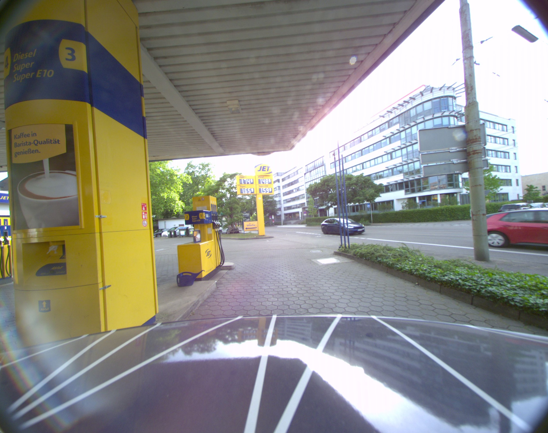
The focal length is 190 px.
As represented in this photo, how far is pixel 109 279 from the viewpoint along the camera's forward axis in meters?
2.07

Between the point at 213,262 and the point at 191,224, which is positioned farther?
the point at 213,262

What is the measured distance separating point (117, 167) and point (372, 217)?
35.6m

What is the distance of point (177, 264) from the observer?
4.54 m

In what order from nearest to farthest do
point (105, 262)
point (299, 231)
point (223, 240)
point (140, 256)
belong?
point (105, 262)
point (140, 256)
point (223, 240)
point (299, 231)

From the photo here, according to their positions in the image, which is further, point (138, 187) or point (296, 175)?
point (296, 175)

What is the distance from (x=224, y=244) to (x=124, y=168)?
47.9 feet

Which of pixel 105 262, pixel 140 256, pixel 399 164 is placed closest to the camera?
pixel 105 262

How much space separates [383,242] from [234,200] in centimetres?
1765

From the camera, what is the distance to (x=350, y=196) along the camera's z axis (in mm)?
30493

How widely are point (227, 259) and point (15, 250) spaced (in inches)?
302

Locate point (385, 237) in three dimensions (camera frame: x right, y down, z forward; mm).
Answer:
(8394, 1418, 14571)

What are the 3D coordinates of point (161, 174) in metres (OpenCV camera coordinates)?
(-20.88, -8.09, 35.32)

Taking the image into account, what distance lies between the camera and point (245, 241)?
59.4ft

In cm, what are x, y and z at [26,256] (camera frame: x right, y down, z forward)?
(-224, 34, 174)

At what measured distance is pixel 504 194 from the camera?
42440 millimetres

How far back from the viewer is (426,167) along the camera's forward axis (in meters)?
6.29

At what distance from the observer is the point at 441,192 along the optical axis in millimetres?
30838

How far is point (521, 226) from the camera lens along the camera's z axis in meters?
7.50

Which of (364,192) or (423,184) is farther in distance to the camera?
(423,184)

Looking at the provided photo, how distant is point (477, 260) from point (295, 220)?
60.0 metres

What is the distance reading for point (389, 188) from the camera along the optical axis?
4179 cm

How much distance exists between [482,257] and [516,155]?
64.3 metres
